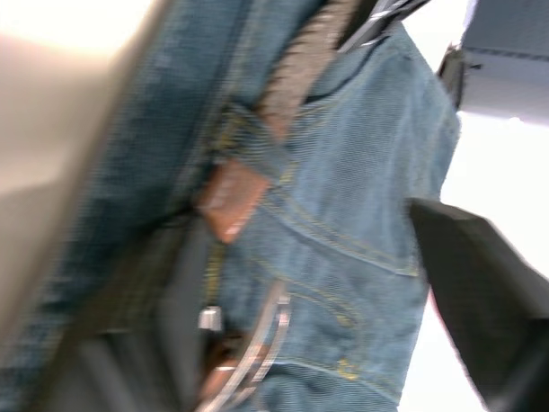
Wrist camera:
Please report the distance between the lens and the spot at (374,73). [centimeters] Round it. Just the number. 19
Report the depth value at the spot at (250,158). [centimeters] Round it. Just the number. 11
Which is closer to the camera if you compare the spot at (525,274) and the spot at (304,238)? spot at (525,274)
Please tell me the depth of the spot at (134,288) as seen from the camera. [centimeters] Round it. Just the number. 7
How far are the spot at (134,288) and the spot at (165,199) from each other, in centimeters? Round it. Just the number. 4
Could you check if the spot at (238,34) is closer to the camera than 20 centimetres? (yes/no) yes
How far does the camera sit from the spot at (165,199), in centimeters? Round it. Just the number. 10
